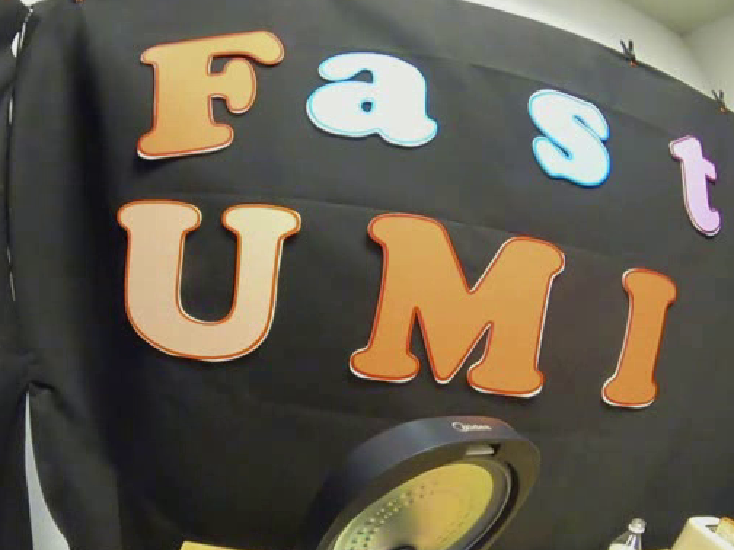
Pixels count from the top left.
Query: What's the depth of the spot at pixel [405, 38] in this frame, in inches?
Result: 33.7 inches
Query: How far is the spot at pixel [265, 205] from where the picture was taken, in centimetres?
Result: 79.6 centimetres
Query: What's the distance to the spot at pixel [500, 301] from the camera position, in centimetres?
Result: 82.1 centimetres
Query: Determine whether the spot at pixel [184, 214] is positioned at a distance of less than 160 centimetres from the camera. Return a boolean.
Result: true
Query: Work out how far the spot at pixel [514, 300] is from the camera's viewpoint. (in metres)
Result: 0.824 metres
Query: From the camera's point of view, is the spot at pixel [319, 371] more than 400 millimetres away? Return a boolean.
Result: true
